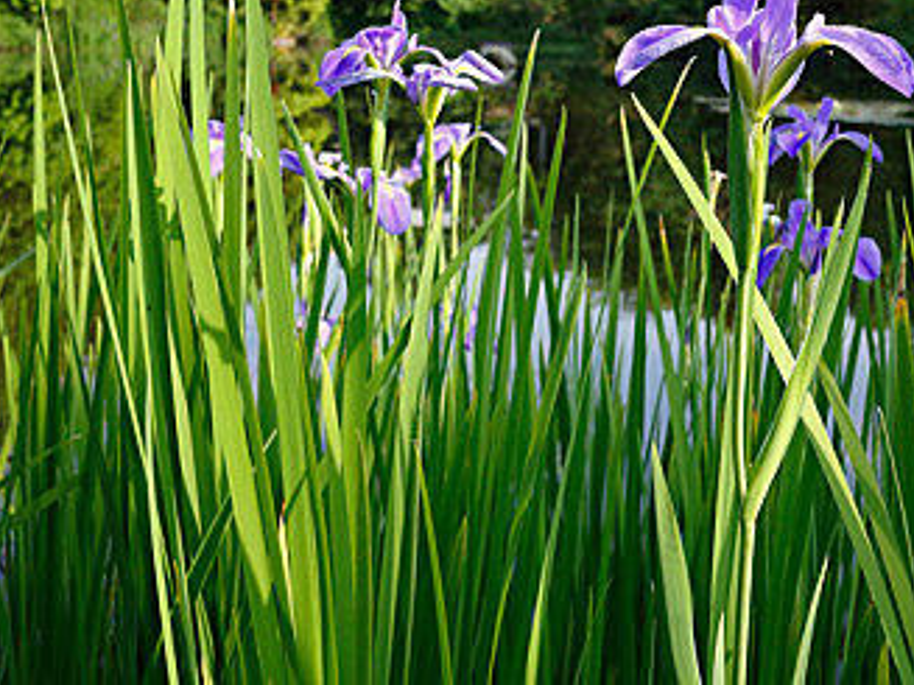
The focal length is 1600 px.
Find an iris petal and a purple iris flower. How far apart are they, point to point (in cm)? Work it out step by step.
Iris petal: pixel (652, 48), depth ≈ 60.9 cm
Purple iris flower: pixel (770, 37), depth ≈ 61.1 cm
Difference in the image plane ≈ 4.5 cm
Depth difference = 61.1 - 60.9 = 0.2 cm
Distance = sqrt(difference in the image plane^2 + depth difference^2) = sqrt(4.5^2 + 0.2^2) = 4.5 cm
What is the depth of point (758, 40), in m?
0.611
